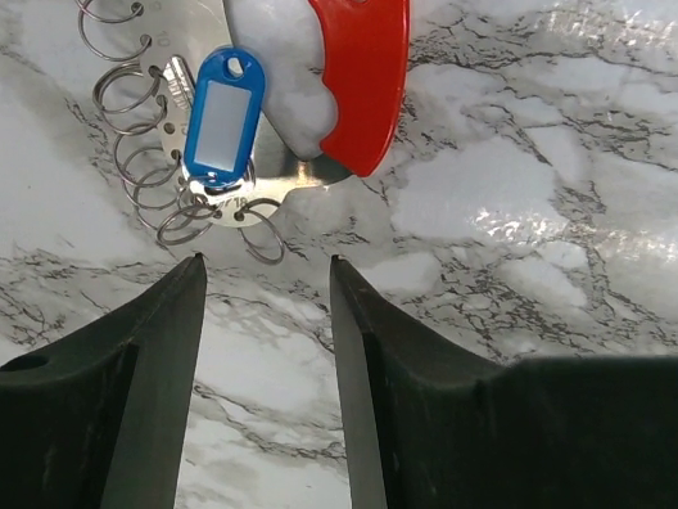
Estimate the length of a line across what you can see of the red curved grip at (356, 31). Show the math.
Real span: about 2.5 cm
Edge pixels: (324, 35), (407, 27)
Apparent span = sqrt((407 - 324)^2 + (35 - 27)^2) = 83 px
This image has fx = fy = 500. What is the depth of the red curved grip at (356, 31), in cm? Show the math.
Depth = focal length * real span / apparent span = 500 * 2.5 / 83 = 15.1 cm
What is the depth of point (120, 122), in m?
0.18
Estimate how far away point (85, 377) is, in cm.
6.4
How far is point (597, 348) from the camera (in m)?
0.19
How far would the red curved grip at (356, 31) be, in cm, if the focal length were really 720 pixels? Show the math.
Depth = focal length * real span / apparent span = 720 * 2.5 / 83 = 21.7 cm
